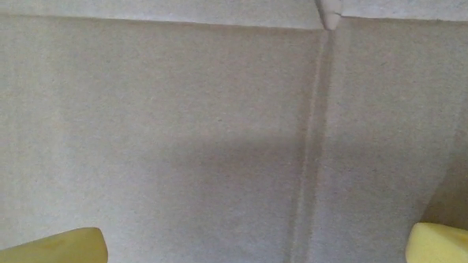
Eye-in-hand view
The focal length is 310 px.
**Question:** Does pointing the jaws straight at the cardboard located at (255, 168) require an upward or a downward shift in the gripper camera image? Answer in a sentence.
**Answer:** The gripper should go up.

**Question:** Along the direction of approach, how far does the cardboard located at (255, 168) lie ahead of the tips? Tell me briefly.
**Answer:** 23 mm from the fingertips.

